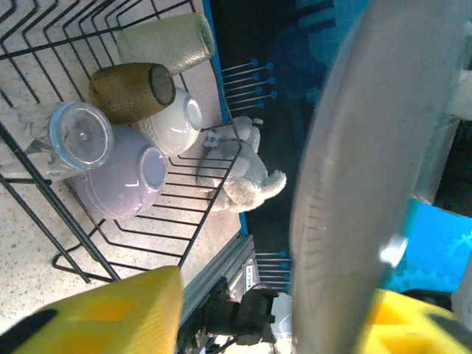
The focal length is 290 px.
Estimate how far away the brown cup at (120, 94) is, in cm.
33.8
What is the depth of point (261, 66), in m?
0.749
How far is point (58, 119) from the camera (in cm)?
21.4
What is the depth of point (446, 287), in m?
0.696
